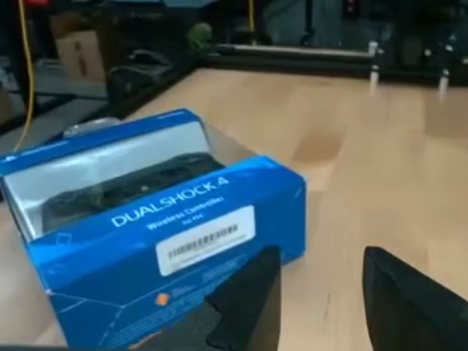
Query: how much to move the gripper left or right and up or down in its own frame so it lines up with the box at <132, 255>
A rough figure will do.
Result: Move 92 mm left and 56 mm down.
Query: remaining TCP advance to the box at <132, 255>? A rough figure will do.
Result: 113 mm or so.
